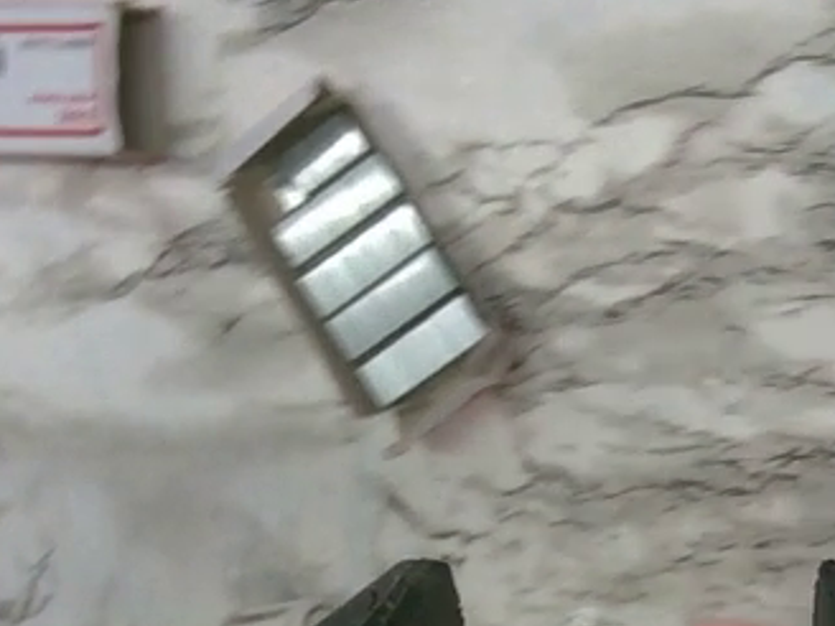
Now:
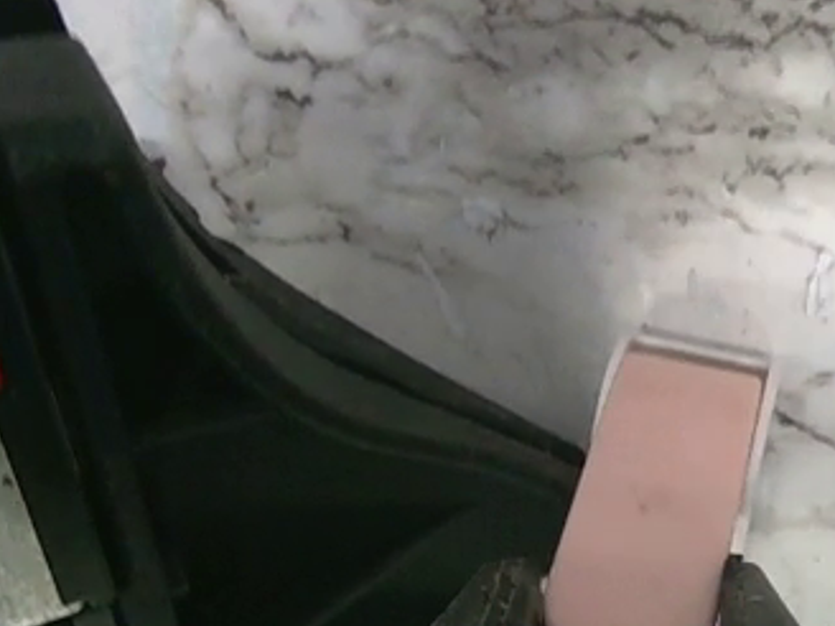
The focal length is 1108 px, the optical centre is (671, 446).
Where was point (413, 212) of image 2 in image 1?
[538, 624]
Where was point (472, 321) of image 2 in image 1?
out of view
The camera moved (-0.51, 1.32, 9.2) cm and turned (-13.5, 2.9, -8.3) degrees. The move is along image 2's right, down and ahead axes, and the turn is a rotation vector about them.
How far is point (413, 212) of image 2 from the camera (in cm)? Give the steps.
Match in image 1: (538, 624)
Lens distortion: small
Without the rotation = (538, 624) rotated by (13.5, -2.9, 8.3) degrees = (476, 337)
Parallax in y = 337 - 212 = 125 px
Pixels from centre = 337 - 446 = -109 px
Depth = (focal length * move down - pixels from centre * move ahead) / parallax = (1108 * 1.32 - (-109) * 9.2) / 125 = (1462.56 - (-1002.8)) / 125 = 2465.36 / 125 = 19.7 cm
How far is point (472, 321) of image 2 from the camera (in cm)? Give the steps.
Match in image 1: out of view, so can't triangulate
Depth ~ 19.9 cm
